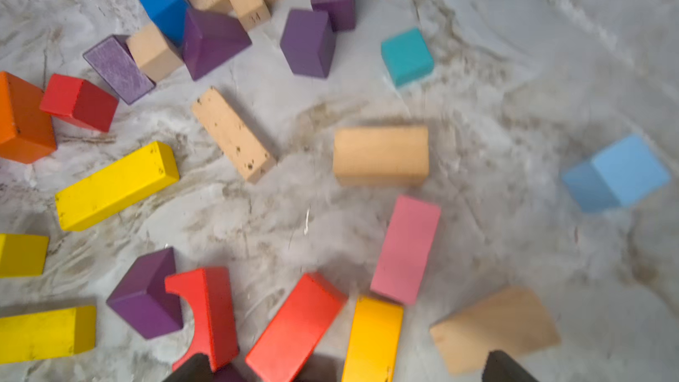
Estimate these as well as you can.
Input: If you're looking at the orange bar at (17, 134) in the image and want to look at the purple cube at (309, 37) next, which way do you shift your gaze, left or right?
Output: Right
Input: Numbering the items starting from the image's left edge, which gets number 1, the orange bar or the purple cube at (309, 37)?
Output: The orange bar
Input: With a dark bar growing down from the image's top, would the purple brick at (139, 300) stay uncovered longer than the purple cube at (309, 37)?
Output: Yes
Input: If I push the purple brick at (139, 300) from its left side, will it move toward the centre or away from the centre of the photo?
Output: Toward the centre
